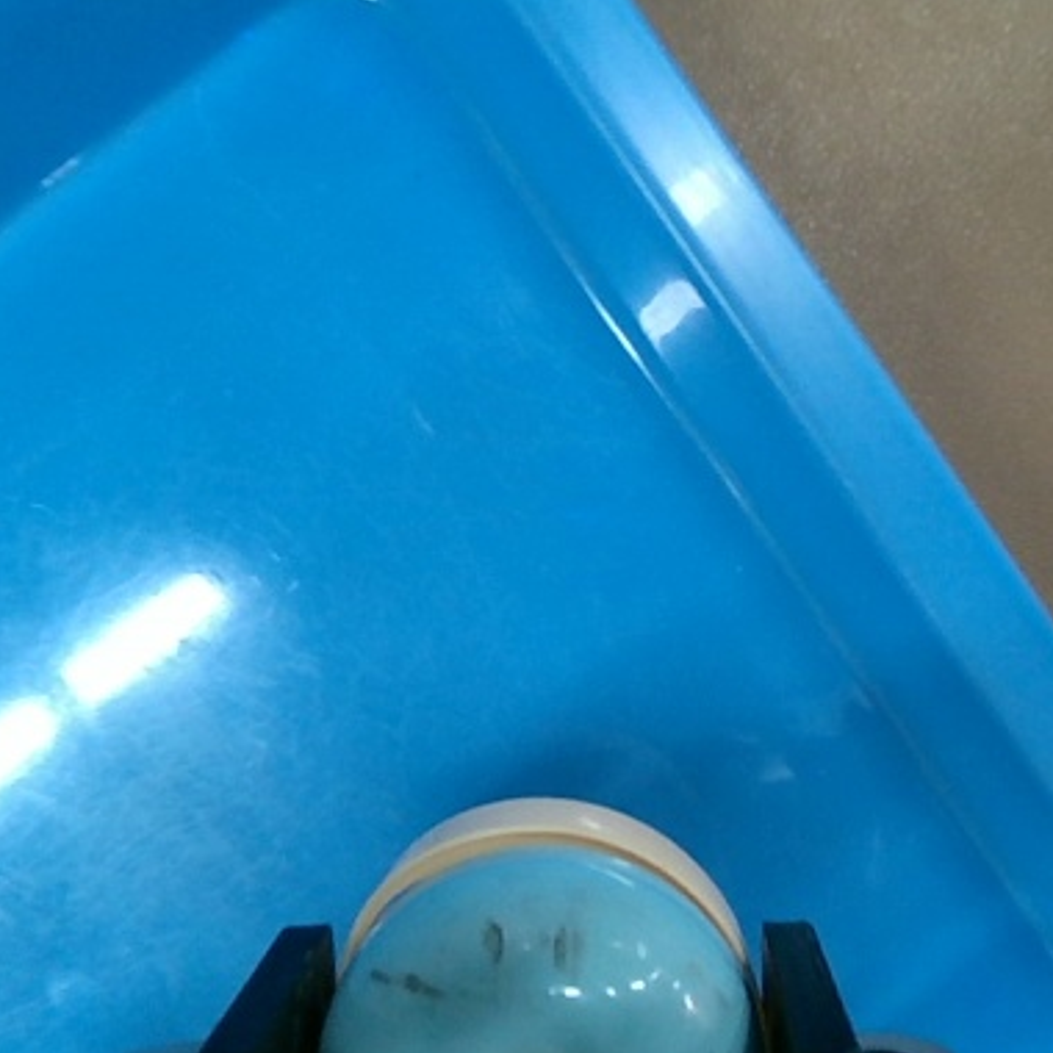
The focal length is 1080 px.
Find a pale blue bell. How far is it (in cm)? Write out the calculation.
Pixel: (541, 1001)
Edge pixels: (328, 1018), (757, 1018)
Span in the image = 757 - 328 = 429 px
Actual span: about 5.1 cm
Distance = focal length * actual span / span in the image = 1080 * 5.1 / 429 = 12.8 cm
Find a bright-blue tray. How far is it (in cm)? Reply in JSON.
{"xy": [278, 408], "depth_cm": 17.6}
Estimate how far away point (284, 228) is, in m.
0.174
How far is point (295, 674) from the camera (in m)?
0.181
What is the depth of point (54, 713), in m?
0.183
